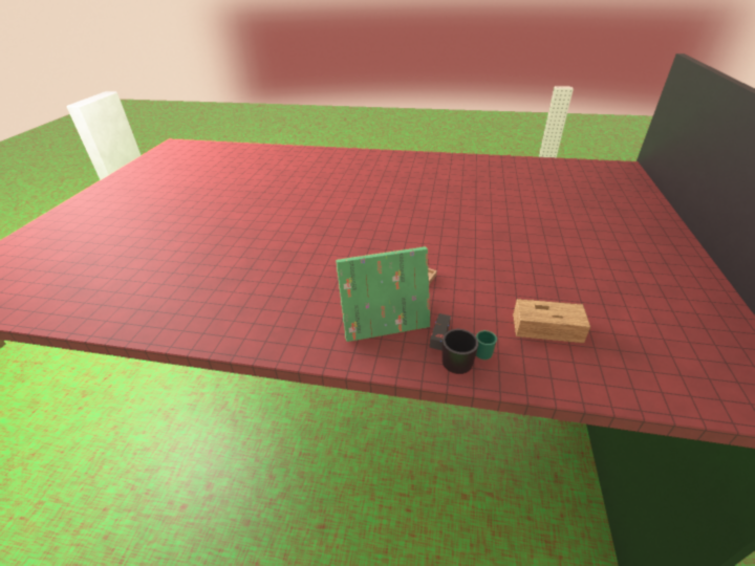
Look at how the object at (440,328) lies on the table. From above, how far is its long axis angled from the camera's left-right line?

About 71 degrees

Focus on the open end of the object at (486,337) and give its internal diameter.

About 1.2 inches

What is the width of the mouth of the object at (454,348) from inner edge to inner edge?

About 2.0 inches

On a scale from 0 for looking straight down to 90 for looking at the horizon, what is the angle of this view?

About 52 degrees

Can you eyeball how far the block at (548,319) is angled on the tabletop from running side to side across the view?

About 9 degrees

